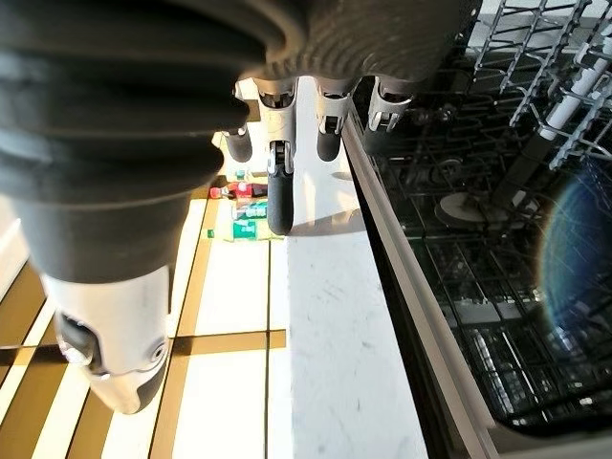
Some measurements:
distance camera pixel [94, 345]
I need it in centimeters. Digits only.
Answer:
7.3
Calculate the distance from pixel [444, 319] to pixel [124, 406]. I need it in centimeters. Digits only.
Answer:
13.8
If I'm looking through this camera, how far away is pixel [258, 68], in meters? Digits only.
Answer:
0.065
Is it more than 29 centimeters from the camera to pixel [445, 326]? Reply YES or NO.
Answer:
NO
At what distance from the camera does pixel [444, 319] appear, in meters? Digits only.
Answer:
0.150
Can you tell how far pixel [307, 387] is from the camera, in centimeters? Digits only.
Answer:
10.9
